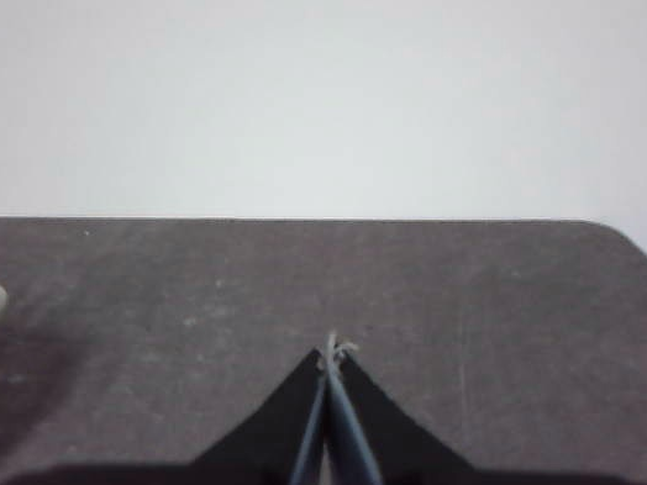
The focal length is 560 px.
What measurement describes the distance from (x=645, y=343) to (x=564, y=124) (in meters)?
0.332

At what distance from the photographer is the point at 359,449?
0.088 m

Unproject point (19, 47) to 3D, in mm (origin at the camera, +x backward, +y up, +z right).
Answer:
(-717, 246, -383)

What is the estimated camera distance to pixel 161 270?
0.669 meters

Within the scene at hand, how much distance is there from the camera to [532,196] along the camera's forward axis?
2.614ft

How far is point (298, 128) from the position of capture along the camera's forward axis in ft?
2.491

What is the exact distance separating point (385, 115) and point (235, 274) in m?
0.295

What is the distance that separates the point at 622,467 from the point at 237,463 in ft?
1.383

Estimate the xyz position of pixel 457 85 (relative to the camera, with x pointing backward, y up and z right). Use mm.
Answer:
(-731, 205, 175)

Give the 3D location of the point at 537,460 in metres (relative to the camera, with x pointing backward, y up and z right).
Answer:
(-0.409, -0.162, 0.159)

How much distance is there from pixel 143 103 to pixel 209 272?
10.00 inches

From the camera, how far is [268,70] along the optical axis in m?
0.727

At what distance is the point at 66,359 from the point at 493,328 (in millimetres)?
411

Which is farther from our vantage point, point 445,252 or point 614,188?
point 614,188

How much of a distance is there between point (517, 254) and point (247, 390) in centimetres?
41.3

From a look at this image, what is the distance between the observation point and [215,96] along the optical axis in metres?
0.742

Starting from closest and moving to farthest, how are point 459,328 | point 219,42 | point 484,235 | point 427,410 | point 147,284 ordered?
point 427,410
point 459,328
point 147,284
point 219,42
point 484,235

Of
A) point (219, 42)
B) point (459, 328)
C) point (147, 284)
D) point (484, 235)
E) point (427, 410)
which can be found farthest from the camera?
point (484, 235)

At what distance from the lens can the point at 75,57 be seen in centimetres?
72.2

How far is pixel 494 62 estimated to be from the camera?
0.717 m

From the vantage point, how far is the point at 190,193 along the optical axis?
2.626ft

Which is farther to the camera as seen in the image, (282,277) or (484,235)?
(484,235)
